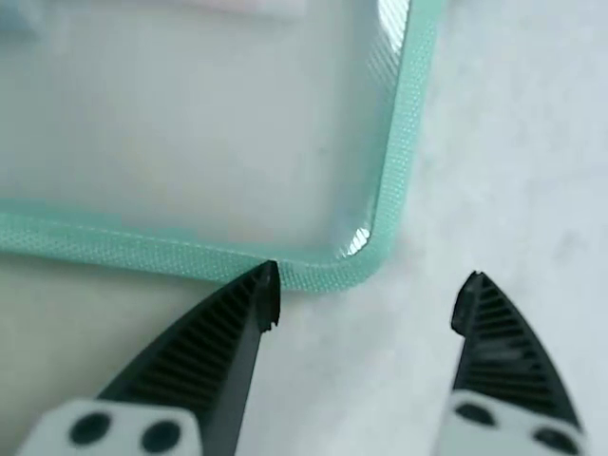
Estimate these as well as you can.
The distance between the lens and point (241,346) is 4.1 inches.
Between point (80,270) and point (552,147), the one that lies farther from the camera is point (552,147).
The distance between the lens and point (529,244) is 6.6 inches.
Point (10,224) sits 5.6 inches from the camera.
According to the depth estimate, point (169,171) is 6.1 inches from the camera.
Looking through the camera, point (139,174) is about 6.0 inches away.
